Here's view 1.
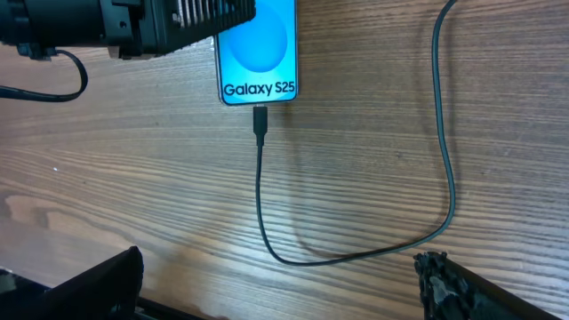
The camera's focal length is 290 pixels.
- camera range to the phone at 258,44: 240 millimetres.
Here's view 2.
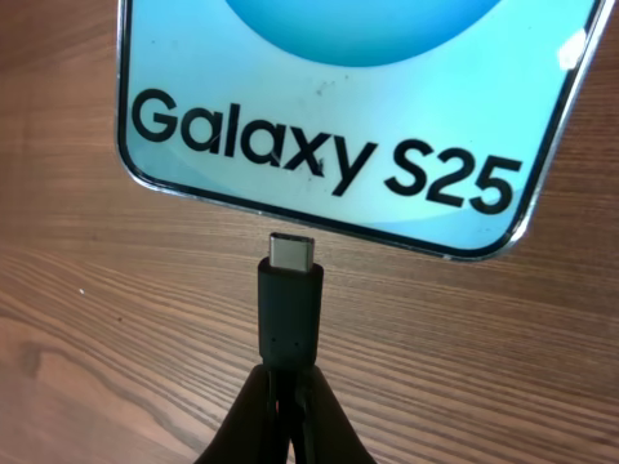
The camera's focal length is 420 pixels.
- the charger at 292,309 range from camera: 82 millimetres.
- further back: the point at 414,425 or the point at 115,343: The point at 115,343.
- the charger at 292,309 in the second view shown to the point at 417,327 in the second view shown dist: 213 millimetres.
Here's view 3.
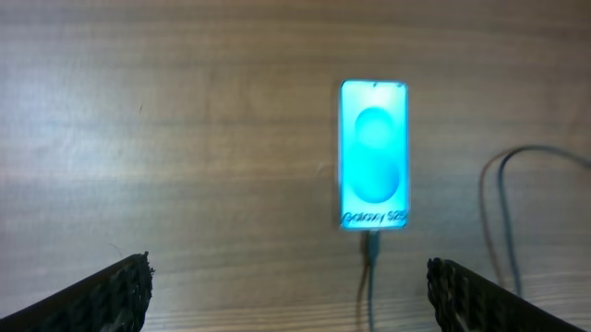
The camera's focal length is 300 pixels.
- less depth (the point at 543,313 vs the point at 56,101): The point at 543,313.
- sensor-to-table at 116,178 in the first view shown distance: 393 millimetres.
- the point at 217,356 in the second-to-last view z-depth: 350 millimetres.
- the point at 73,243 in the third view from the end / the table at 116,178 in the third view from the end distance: 197 millimetres.
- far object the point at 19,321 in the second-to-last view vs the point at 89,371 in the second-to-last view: The point at 19,321 in the second-to-last view.
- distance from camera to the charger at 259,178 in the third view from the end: 293 millimetres.
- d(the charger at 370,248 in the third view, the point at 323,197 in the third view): 70 millimetres.
